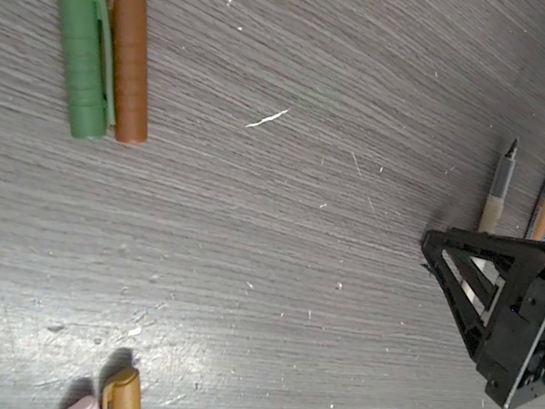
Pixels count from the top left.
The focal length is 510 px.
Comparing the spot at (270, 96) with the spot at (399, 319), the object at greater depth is the spot at (399, 319).
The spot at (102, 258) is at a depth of 9.5 inches.
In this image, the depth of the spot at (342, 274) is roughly 12.4 inches.
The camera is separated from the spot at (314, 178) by 11.1 inches.
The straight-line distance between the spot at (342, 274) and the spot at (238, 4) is 6.4 inches.
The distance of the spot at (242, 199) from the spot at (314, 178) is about 1.7 inches.
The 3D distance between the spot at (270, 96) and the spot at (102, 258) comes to 4.2 inches.
